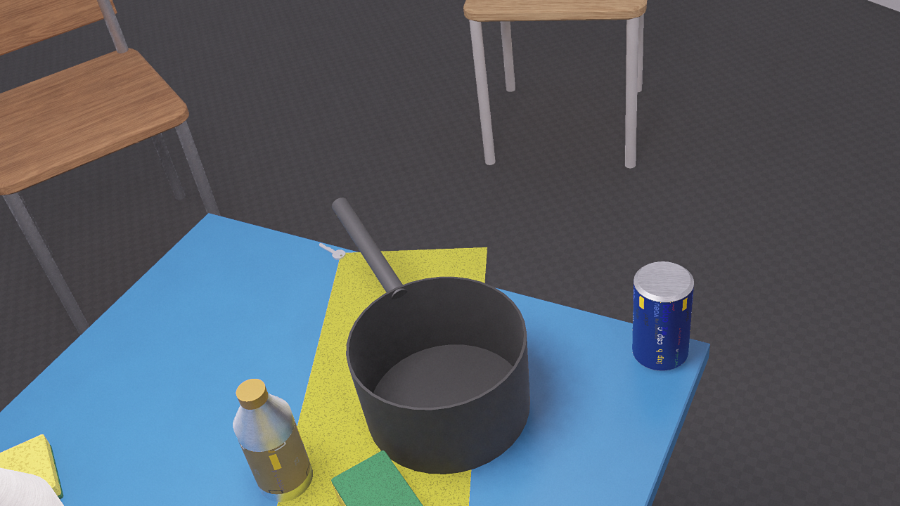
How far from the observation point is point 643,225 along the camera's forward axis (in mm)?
2220

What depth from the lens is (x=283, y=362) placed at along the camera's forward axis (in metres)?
1.153

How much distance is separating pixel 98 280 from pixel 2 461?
1324mm

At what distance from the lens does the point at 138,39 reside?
3347 millimetres

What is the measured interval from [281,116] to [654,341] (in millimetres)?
2002

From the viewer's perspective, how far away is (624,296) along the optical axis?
204.3cm

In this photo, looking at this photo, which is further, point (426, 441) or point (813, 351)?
point (813, 351)

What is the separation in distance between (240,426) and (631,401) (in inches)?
17.28

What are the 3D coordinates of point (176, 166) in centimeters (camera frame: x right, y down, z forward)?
(-80.8, -25.6, 266.7)

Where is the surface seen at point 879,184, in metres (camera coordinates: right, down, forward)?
(1.060, -0.169, 2.232)

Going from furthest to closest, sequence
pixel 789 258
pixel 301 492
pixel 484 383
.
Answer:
pixel 789 258, pixel 484 383, pixel 301 492

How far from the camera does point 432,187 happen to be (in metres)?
2.440

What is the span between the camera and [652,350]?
1.046 meters

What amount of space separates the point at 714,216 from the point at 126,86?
143.6 centimetres

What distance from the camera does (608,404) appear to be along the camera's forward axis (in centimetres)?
104.2

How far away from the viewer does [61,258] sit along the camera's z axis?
2.395m

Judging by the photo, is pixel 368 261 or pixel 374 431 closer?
pixel 374 431

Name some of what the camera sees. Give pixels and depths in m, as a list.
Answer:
- can (661, 315): 1.005 m
- bottle (271, 443): 0.929 m
